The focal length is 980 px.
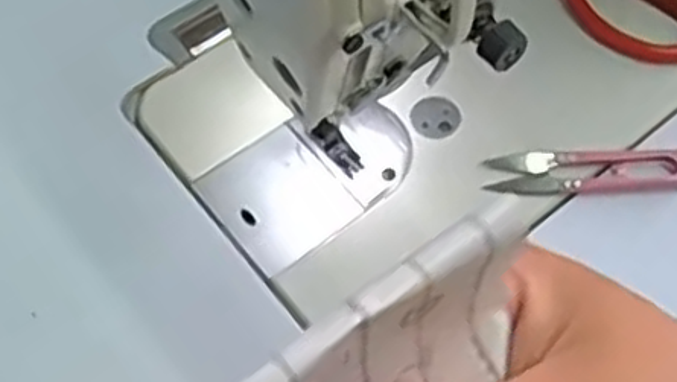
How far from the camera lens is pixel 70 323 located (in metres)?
0.44

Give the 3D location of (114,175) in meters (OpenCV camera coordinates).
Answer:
(-0.103, -0.008, 0.475)

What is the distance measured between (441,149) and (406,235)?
0.156 ft

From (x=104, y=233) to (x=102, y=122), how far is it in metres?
0.06

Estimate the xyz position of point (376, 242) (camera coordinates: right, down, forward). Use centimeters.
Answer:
(1.8, 2.4, 45.2)

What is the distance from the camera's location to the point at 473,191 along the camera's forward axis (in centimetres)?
45.9

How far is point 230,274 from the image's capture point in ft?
1.45

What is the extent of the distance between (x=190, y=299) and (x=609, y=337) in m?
0.26

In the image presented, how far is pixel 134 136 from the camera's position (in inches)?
19.04

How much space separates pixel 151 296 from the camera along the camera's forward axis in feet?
1.45

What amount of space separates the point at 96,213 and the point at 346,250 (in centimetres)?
11.5

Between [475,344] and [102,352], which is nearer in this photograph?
[475,344]

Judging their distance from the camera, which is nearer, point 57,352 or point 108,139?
point 57,352

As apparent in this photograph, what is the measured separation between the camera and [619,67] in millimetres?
490

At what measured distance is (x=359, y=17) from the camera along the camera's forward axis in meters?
0.32

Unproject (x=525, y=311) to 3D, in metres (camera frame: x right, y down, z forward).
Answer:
(0.042, 0.027, 0.218)

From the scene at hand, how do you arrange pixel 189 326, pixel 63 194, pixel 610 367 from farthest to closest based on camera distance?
1. pixel 63 194
2. pixel 189 326
3. pixel 610 367

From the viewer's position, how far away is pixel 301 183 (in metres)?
0.47

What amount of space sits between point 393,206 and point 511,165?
0.06m

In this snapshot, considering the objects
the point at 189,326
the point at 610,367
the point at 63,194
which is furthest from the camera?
the point at 63,194

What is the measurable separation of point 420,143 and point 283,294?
0.321 ft

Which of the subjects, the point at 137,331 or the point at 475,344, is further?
the point at 137,331

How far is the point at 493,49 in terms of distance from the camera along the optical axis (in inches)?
13.69
